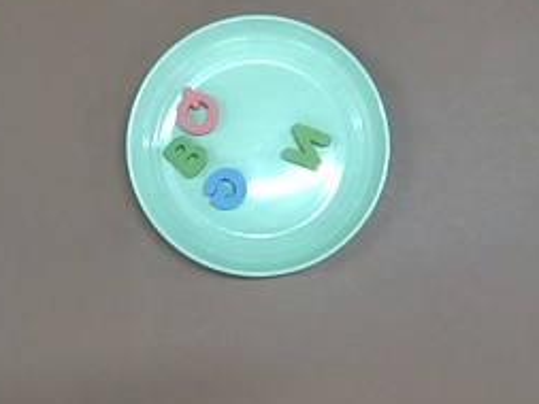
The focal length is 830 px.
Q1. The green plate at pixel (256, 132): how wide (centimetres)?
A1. 19.8cm.

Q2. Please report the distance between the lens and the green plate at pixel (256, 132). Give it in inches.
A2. 25.3in.

